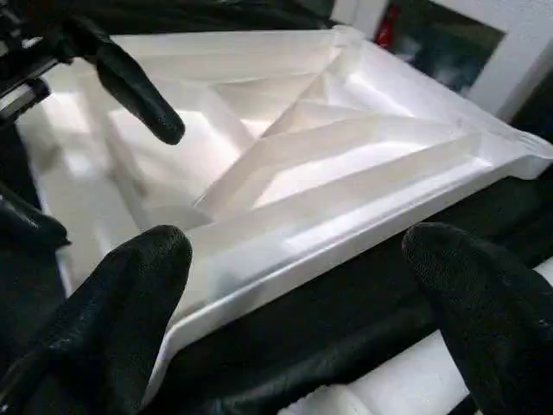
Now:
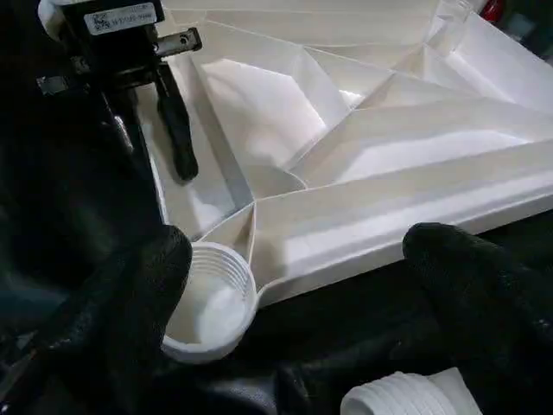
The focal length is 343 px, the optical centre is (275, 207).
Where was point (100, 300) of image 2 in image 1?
on the gripper
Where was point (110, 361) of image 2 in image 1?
on the gripper
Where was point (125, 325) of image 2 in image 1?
on the gripper
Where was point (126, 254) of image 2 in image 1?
on the gripper
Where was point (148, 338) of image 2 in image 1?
on the gripper
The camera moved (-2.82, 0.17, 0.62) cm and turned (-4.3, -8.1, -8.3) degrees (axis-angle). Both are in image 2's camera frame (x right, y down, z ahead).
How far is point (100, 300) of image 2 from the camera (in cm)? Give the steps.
Same point in image 1: it moves with the camera, so can't triangulate
Depth by eye ~ 6.4 cm
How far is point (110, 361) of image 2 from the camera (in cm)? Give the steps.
Same point in image 1: it moves with the camera, so can't triangulate
Depth by eye ~ 6.0 cm
